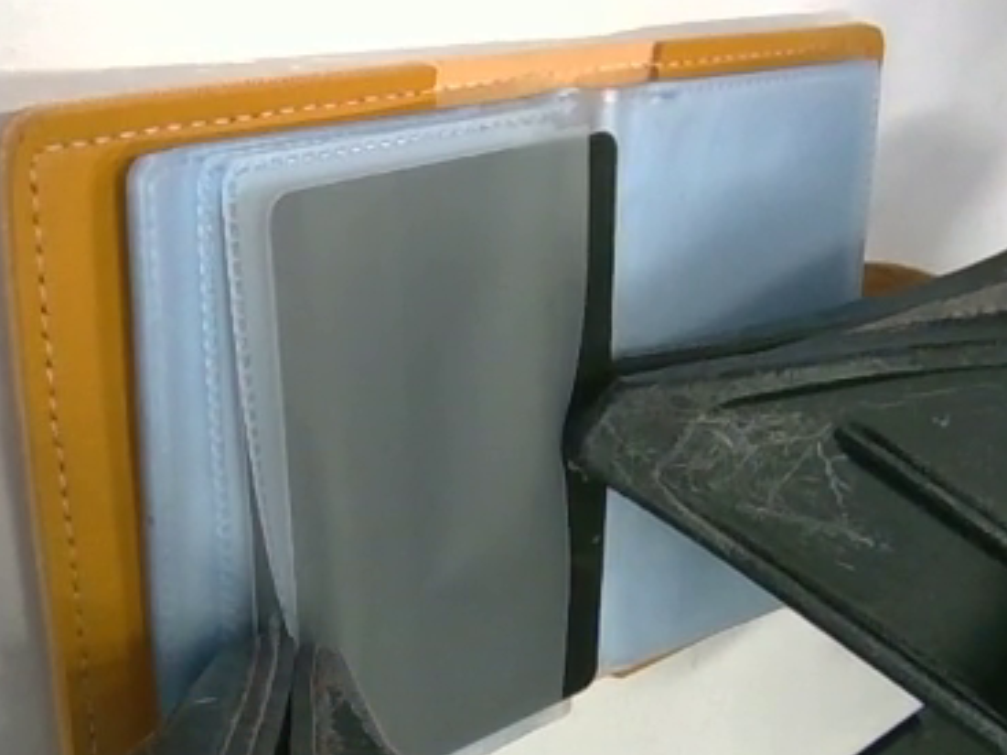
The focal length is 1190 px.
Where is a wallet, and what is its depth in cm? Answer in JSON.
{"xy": [319, 317], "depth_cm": 13.9}
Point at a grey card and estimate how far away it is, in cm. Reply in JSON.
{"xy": [432, 256], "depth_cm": 14.7}
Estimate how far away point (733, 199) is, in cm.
18.1
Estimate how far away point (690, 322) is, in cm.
18.4
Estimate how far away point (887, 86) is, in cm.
21.4
